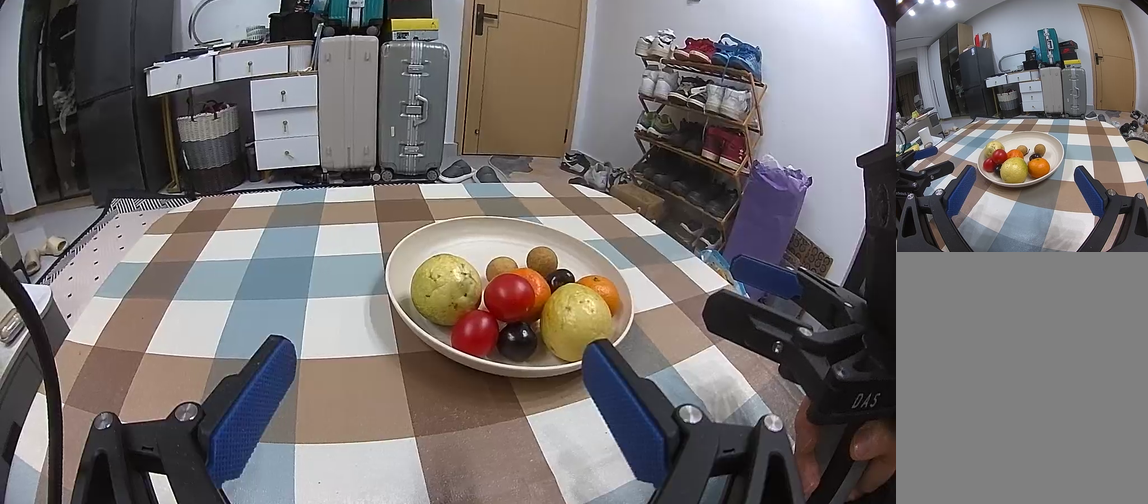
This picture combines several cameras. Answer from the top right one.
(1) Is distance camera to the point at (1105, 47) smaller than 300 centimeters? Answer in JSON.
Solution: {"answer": true}
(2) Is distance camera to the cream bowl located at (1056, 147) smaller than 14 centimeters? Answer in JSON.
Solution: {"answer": false}
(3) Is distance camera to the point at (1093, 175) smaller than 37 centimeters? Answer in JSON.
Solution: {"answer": true}
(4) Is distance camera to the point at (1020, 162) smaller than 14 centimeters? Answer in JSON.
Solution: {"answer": false}
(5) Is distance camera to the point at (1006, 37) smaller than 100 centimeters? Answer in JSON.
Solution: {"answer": false}
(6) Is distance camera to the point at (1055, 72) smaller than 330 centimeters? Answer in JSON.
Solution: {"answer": true}
